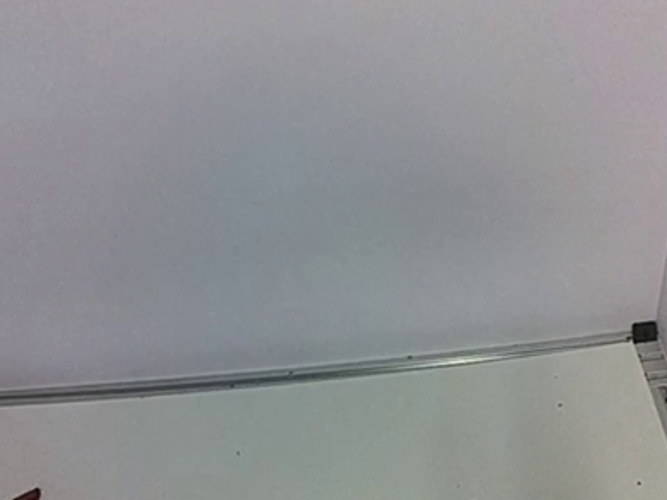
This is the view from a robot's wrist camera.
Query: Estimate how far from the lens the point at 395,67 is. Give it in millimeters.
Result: approx. 504 millimeters
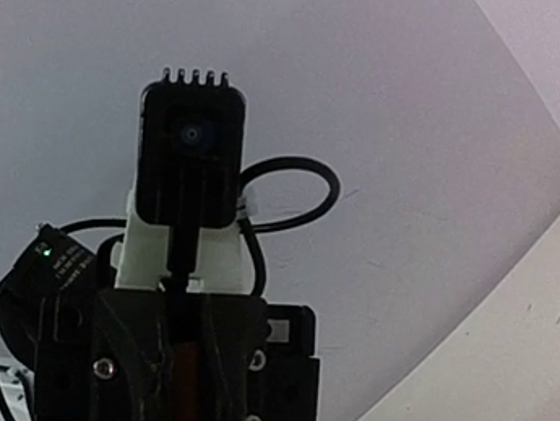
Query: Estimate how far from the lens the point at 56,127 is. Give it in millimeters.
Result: approx. 643 millimeters
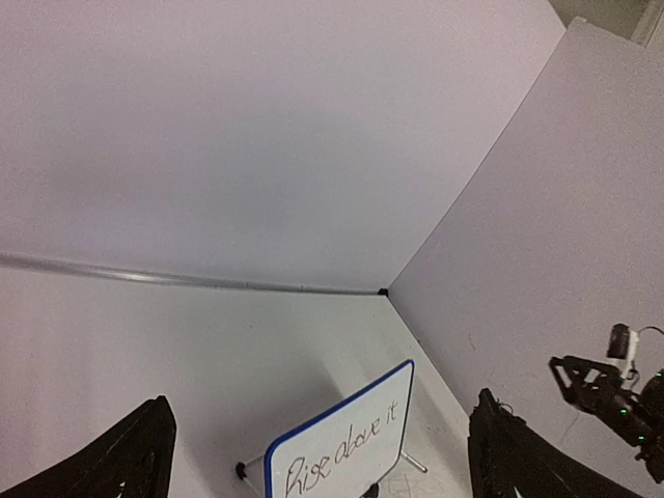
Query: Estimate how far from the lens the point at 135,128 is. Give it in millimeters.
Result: approx. 473 millimeters
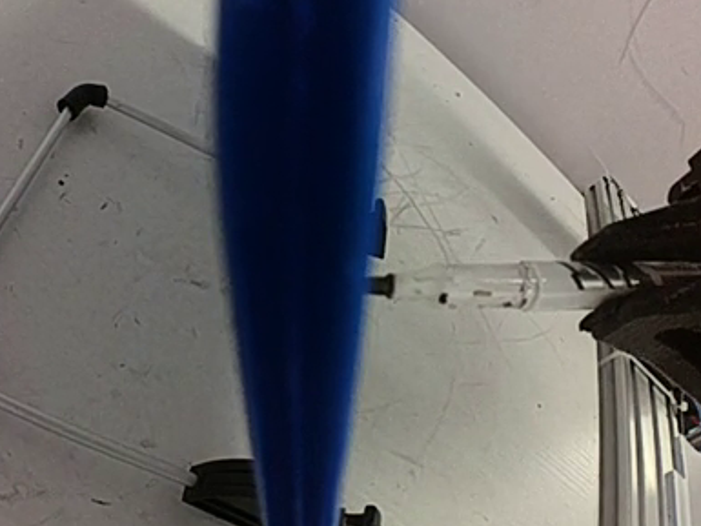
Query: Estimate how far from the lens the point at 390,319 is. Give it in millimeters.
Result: approx. 324 millimeters
